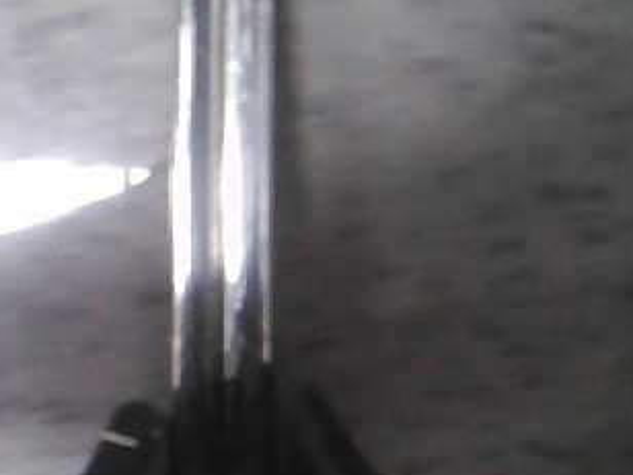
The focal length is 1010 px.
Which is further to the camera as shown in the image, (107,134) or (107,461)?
(107,134)

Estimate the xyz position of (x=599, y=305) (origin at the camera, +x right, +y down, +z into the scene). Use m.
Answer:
(0.034, 0.008, 0.129)

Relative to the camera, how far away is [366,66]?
12.0 cm

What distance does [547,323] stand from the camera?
13.0 cm

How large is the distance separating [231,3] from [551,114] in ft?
0.131

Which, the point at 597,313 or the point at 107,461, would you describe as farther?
the point at 597,313

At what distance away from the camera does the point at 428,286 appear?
12.8 centimetres

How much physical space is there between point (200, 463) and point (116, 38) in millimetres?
54

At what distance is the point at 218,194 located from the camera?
12.2cm

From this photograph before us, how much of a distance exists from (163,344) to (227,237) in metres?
0.017

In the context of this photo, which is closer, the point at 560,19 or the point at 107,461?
the point at 107,461

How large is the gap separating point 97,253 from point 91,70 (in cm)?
2.3

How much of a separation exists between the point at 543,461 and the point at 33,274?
0.226ft

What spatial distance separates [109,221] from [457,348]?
0.152 ft

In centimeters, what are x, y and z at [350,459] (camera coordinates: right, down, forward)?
(0.3, 2.1, 9.9)

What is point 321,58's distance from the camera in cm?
11.9

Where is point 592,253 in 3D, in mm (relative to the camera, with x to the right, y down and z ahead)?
(33, 2, 127)

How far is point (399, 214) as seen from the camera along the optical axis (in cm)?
12.5

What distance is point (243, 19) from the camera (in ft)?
0.383

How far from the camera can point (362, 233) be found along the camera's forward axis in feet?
0.411

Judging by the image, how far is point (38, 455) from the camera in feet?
0.431
